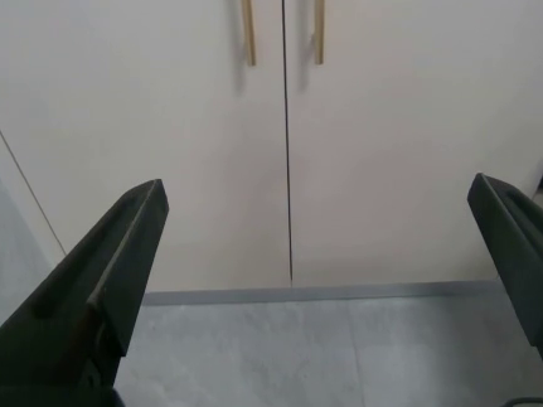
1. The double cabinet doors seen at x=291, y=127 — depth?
582 mm
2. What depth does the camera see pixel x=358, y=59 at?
517 mm
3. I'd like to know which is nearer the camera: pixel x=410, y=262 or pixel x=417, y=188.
pixel x=417, y=188
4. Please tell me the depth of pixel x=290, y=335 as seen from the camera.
848 mm
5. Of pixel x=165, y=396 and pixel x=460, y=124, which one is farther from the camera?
pixel x=165, y=396
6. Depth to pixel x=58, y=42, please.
510 mm
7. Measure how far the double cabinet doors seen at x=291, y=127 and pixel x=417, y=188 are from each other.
232 mm
